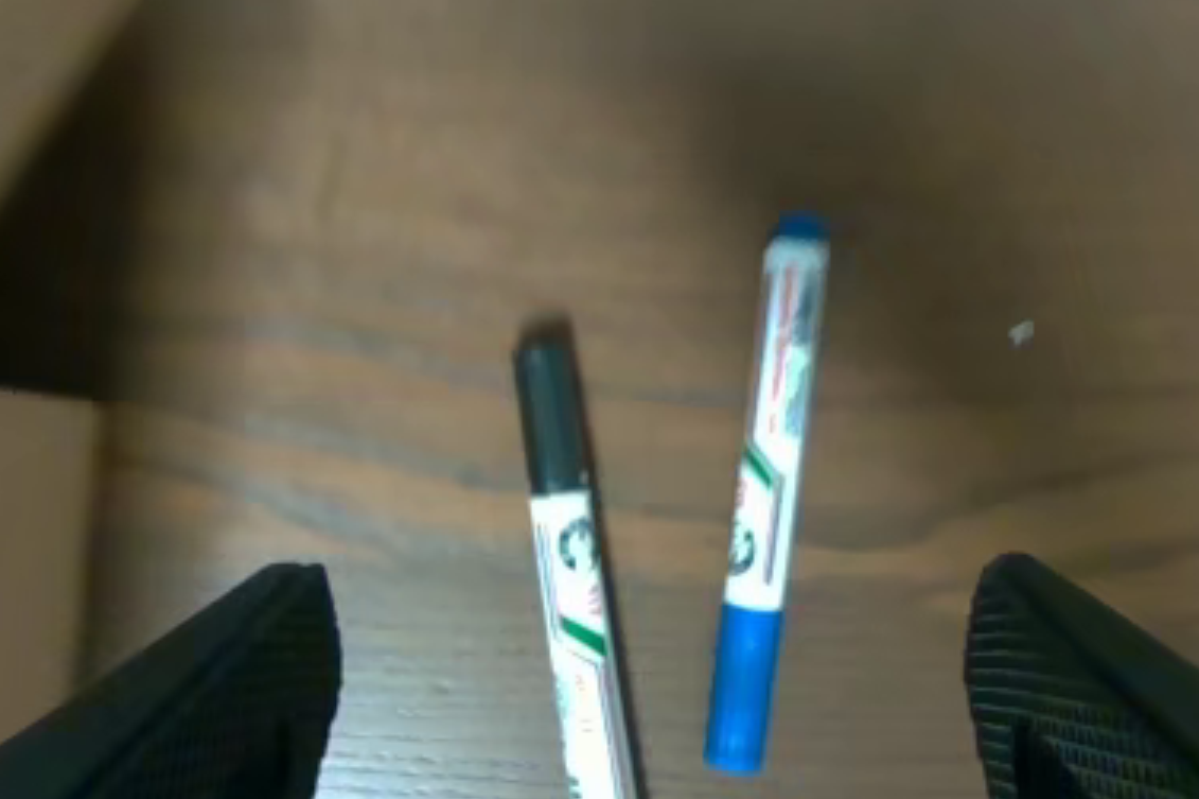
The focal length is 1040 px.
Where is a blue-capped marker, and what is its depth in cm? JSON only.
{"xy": [796, 256], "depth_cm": 26.6}
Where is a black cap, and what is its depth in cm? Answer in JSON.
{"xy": [542, 361], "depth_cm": 25.6}
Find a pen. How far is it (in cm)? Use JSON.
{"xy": [599, 759], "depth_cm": 23.9}
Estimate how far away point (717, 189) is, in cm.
28.2
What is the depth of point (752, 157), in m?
0.285
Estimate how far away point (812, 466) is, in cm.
27.2
